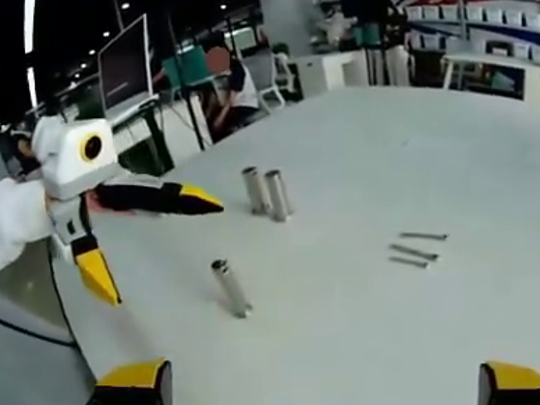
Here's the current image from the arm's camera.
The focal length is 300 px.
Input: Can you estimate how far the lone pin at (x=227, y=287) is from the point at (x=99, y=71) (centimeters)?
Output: 102.3 centimeters.
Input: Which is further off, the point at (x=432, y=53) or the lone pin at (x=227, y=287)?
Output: The point at (x=432, y=53).
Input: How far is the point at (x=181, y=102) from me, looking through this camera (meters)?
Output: 2.119 meters.
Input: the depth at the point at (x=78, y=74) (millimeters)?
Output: 3742 millimeters.
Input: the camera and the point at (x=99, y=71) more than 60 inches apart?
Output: No.
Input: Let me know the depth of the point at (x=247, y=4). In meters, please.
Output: 4.768 meters.
